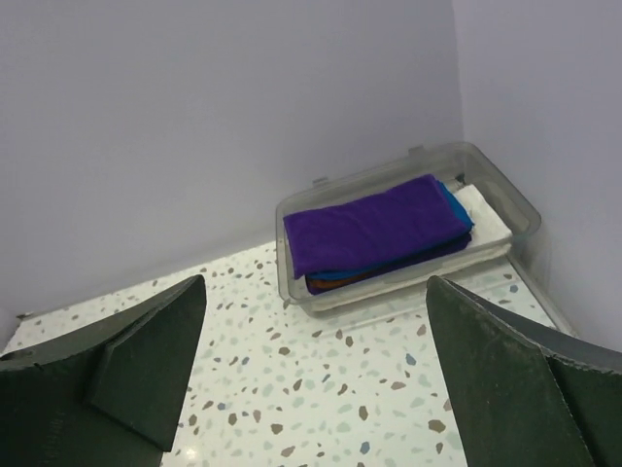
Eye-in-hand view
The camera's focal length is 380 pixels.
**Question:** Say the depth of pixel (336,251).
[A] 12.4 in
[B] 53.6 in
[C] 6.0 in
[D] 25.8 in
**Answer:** D

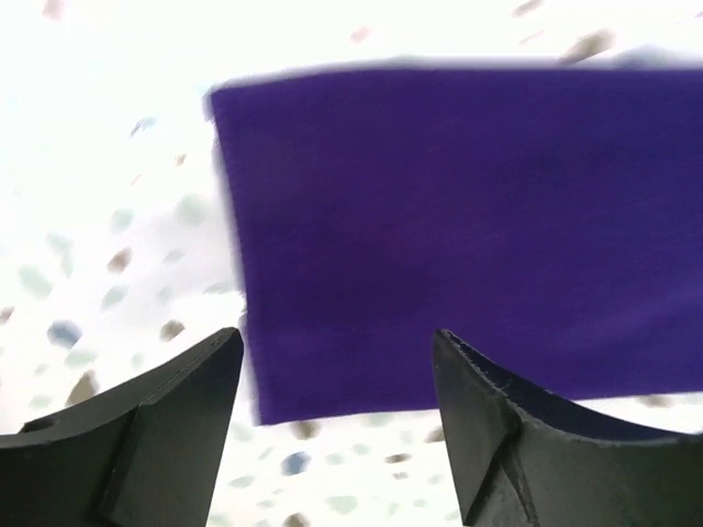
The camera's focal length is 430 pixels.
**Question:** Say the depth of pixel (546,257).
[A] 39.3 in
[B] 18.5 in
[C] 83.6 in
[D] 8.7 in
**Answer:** D

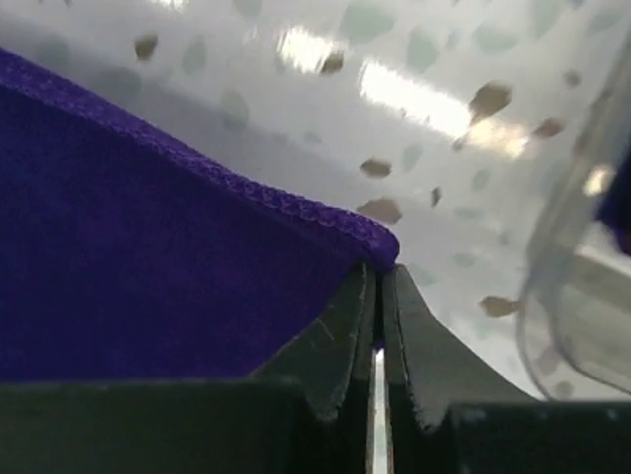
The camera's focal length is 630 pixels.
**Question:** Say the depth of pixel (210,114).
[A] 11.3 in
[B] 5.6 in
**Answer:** A

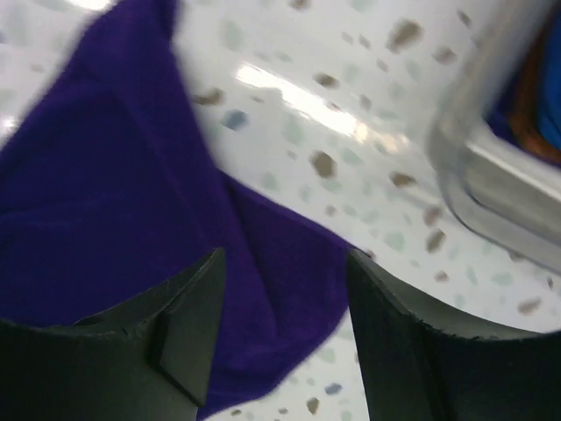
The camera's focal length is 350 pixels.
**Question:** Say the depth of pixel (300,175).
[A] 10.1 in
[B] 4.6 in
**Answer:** A

